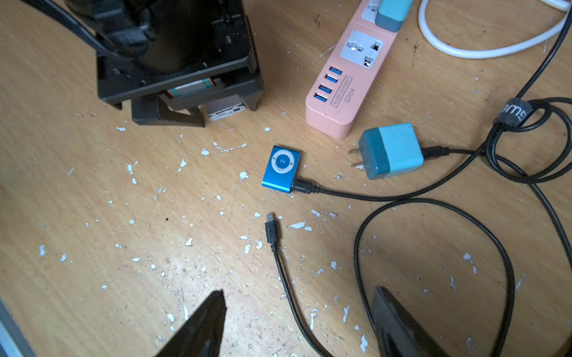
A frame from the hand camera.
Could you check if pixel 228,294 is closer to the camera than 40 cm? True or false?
true
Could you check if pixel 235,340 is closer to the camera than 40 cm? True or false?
true
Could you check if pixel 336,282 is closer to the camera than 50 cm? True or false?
true
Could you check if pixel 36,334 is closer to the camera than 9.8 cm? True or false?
false
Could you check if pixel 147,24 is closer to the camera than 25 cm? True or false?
true
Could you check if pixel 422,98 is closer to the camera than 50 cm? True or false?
true
